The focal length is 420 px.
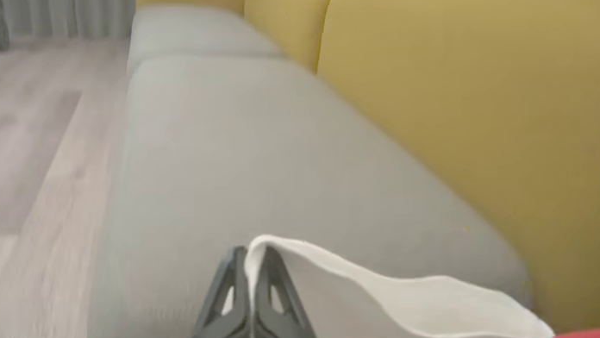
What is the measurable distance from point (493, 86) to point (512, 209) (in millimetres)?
200

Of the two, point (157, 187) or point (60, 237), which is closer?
point (157, 187)

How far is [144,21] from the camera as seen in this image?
1.971 m

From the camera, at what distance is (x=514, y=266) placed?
1.902 feet

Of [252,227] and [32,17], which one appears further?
[32,17]

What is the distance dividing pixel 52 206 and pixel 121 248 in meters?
0.804

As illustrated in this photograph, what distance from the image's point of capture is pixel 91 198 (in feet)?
3.860

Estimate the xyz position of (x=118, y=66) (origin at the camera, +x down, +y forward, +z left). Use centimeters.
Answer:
(-61.5, 250.5, 108.6)

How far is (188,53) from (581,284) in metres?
1.197

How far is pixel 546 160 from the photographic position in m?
0.620

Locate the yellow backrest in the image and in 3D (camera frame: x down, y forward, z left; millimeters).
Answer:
[559,110], at (-75, 613, -345)

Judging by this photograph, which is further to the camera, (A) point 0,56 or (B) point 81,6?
(B) point 81,6

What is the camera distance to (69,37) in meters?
3.090

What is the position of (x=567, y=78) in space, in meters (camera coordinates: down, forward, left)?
(-0.117, 0.607, -0.350)

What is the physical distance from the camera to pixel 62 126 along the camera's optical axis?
162.0 cm

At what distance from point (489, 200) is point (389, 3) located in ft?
1.850

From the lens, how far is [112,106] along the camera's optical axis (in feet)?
6.226

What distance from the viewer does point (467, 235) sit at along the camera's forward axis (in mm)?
597
